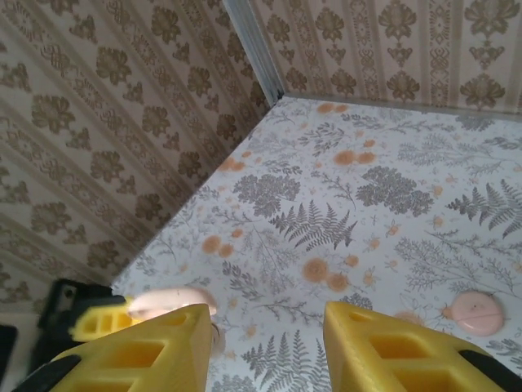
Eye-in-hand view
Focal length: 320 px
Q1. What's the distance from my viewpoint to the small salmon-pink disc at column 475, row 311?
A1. 0.354 m

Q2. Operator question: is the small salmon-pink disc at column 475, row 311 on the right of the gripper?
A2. yes

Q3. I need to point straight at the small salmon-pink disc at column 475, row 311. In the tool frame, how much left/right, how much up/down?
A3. right: 0.240 m and down: 0.196 m

